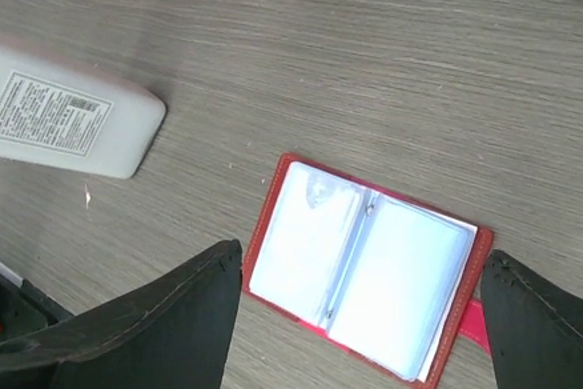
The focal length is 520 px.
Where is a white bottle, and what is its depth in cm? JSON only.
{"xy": [17, 101], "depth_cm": 33.6}
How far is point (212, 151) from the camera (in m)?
0.405
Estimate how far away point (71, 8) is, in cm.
51.8
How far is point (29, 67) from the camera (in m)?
0.331
